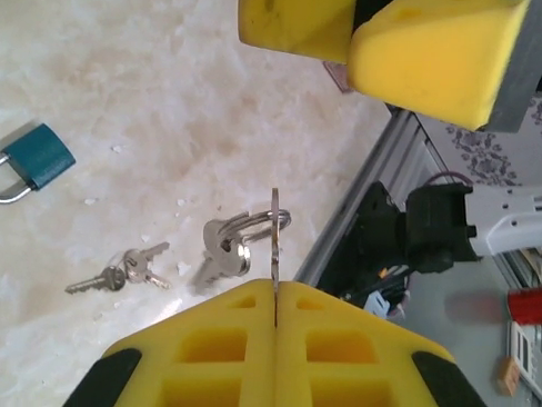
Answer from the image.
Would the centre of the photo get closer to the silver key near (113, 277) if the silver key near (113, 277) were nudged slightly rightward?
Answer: Yes
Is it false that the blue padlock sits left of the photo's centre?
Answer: No
